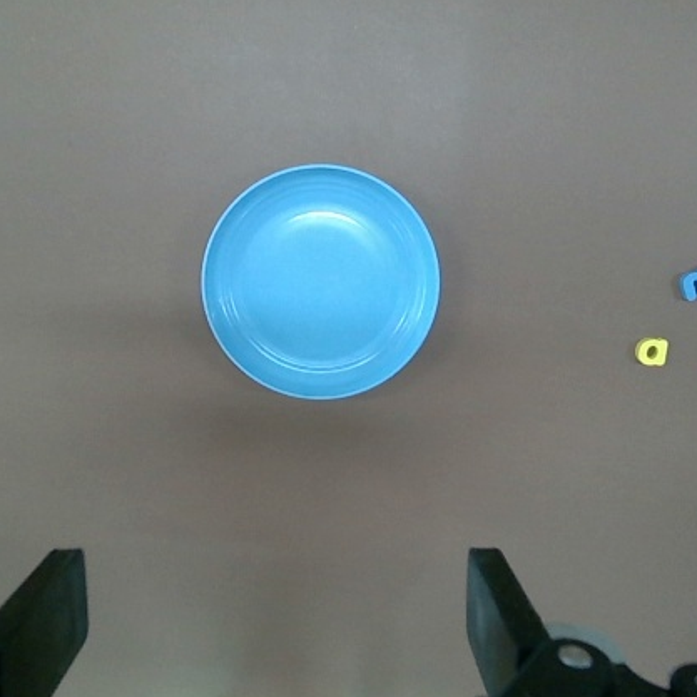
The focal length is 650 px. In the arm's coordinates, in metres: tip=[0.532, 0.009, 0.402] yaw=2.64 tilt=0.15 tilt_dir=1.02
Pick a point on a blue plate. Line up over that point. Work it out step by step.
Blue plate: pixel (320, 261)
Going straight down, the gripper lands at: (310, 282)
Gap right in the picture: about 0.009 m
Gap up in the picture: about 0.017 m
Picture right, in the arm's axes = (cos(yaw), sin(yaw)) = (cos(2.64), sin(2.64)) = (-0.877, 0.481)
Picture up, in the arm's axes = (-sin(yaw), cos(yaw)) = (-0.481, -0.877)
Move = gap right * picture right + gap up * picture up = 0.009 * (-0.877, 0.481) + 0.017 * (-0.481, -0.877) = (-0.016, -0.011) m
Goal = tip + move = (0.532, 0.009) + (-0.016, -0.011) = (0.516, -0.002) m
Distance to move = sqrt((-0.016)^2 + (-0.011)^2) = 0.019 m
Lined up already (within 0.02 m)? 0.019 < 0.02, so yes
